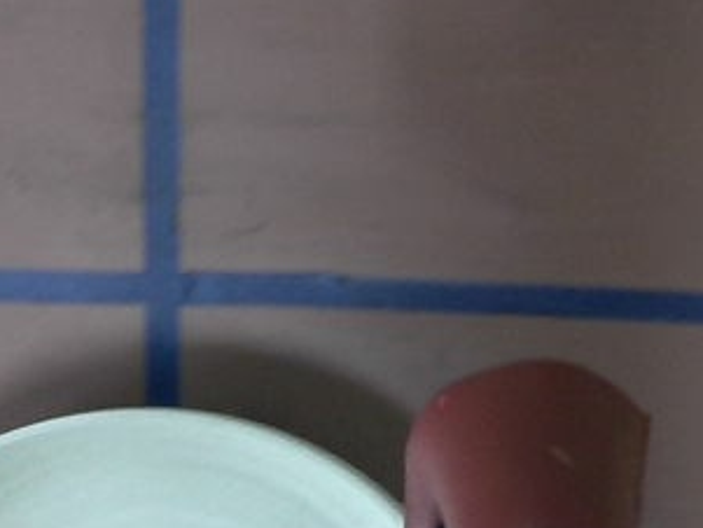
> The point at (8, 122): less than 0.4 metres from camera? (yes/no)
yes
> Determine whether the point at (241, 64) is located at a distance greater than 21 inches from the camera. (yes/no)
no
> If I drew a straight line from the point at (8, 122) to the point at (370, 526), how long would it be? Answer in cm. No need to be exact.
approximately 15 centimetres
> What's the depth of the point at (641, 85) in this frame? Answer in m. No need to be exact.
approximately 0.28 metres
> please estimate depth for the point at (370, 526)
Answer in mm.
approximately 326 millimetres
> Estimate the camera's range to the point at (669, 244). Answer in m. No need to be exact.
approximately 0.30 metres
